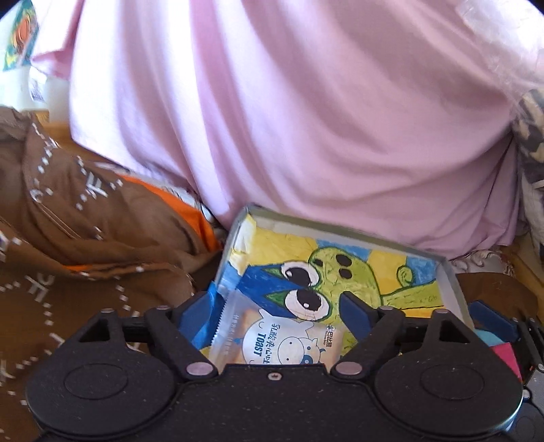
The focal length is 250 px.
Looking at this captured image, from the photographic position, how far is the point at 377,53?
0.267m

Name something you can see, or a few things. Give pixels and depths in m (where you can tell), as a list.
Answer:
- clear toast packet (282, 340)
- shallow grey box (340, 232): 0.363 m

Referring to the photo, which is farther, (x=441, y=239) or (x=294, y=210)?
(x=441, y=239)

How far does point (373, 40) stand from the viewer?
254 millimetres

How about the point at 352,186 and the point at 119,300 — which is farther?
the point at 352,186

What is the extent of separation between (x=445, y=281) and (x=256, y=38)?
462 mm

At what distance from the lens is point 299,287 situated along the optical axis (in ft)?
1.022

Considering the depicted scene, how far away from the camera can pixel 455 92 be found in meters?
0.292

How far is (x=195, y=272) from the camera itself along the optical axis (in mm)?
257

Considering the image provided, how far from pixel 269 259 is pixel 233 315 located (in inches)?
4.53

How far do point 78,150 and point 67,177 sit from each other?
0.092m

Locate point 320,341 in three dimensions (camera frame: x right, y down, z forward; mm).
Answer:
(45, 105, 231)

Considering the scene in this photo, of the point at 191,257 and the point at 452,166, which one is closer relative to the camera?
the point at 191,257

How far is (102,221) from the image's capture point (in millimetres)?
194

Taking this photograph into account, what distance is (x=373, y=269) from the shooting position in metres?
0.356

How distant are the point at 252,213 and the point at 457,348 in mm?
313

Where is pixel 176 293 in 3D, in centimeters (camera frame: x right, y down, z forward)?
(-8.6, 5.2, 20.6)

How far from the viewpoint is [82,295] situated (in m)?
0.159
